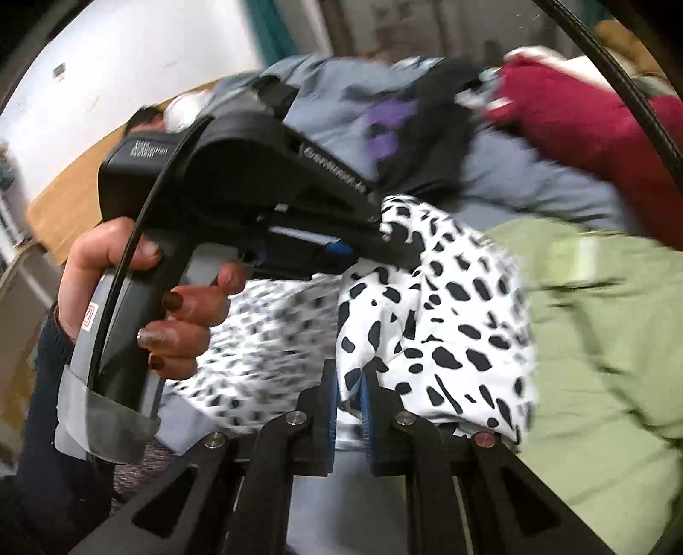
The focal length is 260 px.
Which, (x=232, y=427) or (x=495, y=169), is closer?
(x=232, y=427)

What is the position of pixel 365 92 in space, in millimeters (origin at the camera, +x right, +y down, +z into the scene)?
(61, -530, 553)

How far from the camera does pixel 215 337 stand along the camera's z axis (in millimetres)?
330

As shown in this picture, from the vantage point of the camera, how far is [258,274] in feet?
0.46

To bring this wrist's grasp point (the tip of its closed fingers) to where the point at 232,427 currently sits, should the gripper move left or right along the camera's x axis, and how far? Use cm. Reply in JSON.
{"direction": "left", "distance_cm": 12.2}

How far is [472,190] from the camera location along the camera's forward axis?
0.41 m

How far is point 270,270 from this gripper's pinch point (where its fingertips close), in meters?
0.06

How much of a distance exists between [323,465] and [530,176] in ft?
1.73

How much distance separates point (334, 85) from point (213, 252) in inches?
30.11

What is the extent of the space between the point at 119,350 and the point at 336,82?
837mm

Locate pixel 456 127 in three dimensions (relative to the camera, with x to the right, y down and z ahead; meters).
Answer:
(0.208, -0.297, 0.374)

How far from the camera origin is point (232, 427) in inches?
9.50

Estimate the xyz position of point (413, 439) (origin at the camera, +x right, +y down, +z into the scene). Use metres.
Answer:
(0.021, 0.044, 0.066)

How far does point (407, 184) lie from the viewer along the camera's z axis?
1.310 ft

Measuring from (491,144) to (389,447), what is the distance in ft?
1.73

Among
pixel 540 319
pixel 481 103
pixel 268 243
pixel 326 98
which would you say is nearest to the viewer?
pixel 268 243

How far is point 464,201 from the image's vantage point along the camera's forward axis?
42.1cm

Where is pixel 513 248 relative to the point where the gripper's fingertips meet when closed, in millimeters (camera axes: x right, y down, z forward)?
(230, -94, 167)

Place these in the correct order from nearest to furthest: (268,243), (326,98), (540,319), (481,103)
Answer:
(268,243) < (540,319) < (481,103) < (326,98)

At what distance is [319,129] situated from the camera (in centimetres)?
52.7

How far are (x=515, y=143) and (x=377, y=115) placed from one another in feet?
0.90

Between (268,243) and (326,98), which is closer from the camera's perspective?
(268,243)

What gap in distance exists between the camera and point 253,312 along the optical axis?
0.34 m

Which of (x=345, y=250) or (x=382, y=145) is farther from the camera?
(x=382, y=145)

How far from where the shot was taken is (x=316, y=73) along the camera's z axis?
0.62 m

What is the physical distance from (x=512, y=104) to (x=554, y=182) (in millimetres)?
162

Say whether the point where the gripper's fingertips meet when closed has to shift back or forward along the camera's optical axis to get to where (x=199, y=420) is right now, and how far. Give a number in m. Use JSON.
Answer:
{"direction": "forward", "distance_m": 0.134}
